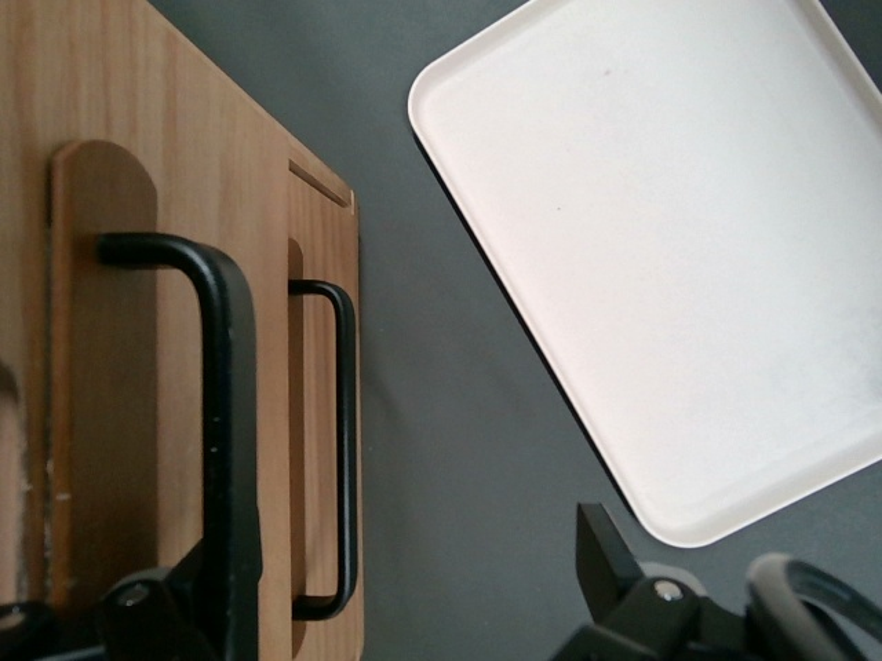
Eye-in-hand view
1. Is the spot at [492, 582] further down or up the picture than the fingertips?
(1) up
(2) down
(2)
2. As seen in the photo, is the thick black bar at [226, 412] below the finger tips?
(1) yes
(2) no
(2)
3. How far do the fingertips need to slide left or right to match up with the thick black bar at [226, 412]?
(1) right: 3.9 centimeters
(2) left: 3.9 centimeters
(2)
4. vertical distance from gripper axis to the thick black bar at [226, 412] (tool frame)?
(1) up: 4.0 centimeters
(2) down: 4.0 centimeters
(1)
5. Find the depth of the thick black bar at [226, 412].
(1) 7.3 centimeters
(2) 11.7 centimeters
(2)
